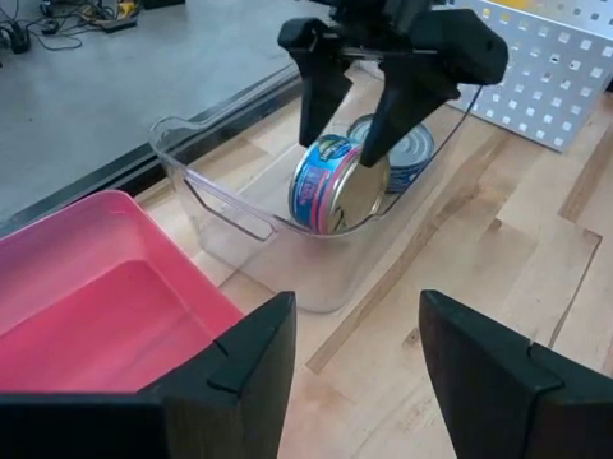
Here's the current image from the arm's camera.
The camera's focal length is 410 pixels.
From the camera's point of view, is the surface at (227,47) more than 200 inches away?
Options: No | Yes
No
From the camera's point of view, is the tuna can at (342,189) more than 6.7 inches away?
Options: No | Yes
Yes
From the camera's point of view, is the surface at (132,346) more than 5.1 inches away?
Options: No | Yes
Yes
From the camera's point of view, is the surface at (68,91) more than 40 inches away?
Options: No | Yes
Yes
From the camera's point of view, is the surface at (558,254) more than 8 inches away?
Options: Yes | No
Yes
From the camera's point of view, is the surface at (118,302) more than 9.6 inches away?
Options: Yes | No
Yes
